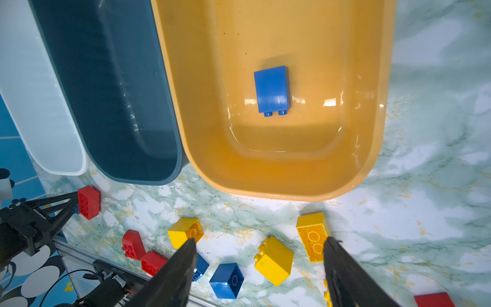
On which side of the orange tub located at 304,155 do the gripper's jaws appear in the photo, left or right?
Left.
On the screen, to get to the orange tub located at 304,155, which vertical direction does the blue brick located at 271,79 need to take?
Down.
To avoid the blue brick located at 271,79, does the gripper go right or left?
Left.
